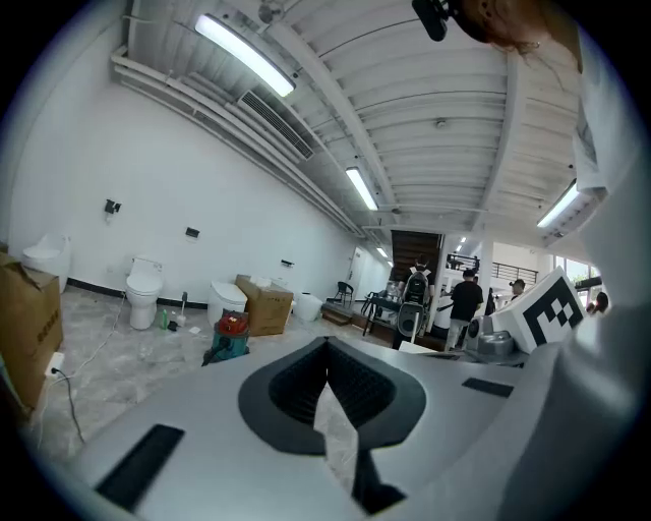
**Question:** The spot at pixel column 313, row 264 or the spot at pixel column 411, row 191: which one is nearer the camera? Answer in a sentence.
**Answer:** For the spot at pixel column 313, row 264 versus the spot at pixel column 411, row 191, closer to the camera is the spot at pixel column 411, row 191.

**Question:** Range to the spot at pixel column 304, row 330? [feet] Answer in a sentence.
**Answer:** The scene depth at the spot at pixel column 304, row 330 is 8.2 ft.

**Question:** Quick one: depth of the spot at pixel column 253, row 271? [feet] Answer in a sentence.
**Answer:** From the lens, the spot at pixel column 253, row 271 is about 8.3 ft away.

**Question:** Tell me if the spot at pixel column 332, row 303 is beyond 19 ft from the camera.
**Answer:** nope

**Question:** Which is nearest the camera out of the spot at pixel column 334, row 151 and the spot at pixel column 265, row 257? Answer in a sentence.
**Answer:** Comparing the spot at pixel column 334, row 151 with the spot at pixel column 265, row 257, the nearer to the camera is the spot at pixel column 334, row 151.

